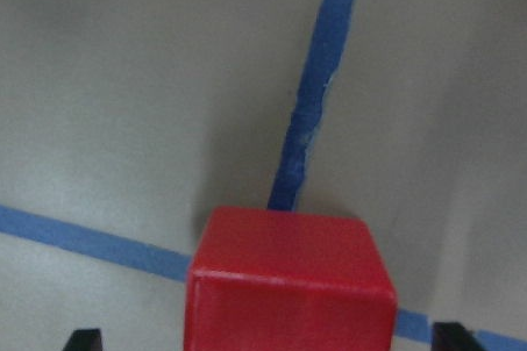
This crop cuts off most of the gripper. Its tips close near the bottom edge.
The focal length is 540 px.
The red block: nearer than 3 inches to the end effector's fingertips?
yes
